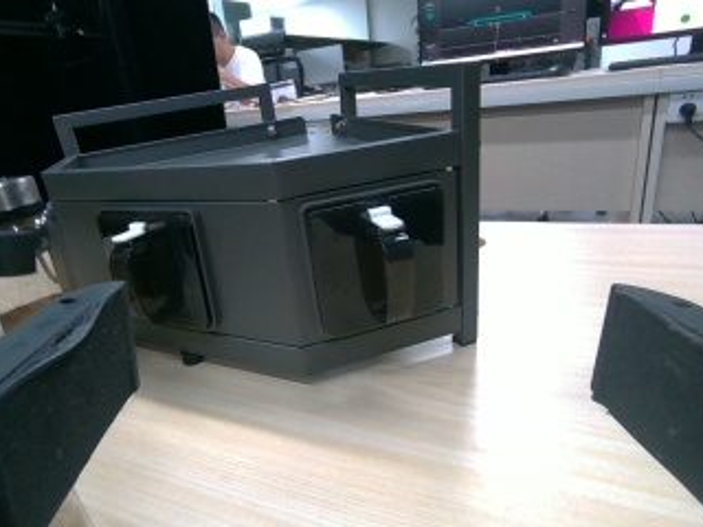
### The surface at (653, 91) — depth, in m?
1.45

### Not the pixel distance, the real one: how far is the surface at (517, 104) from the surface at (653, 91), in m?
0.37

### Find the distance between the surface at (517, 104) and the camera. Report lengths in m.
1.57

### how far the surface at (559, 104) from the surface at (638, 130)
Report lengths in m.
0.24

